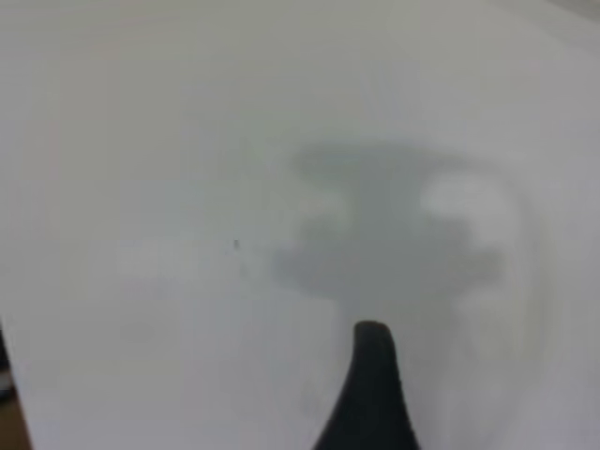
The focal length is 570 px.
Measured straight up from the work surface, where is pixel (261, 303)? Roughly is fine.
around 0 mm
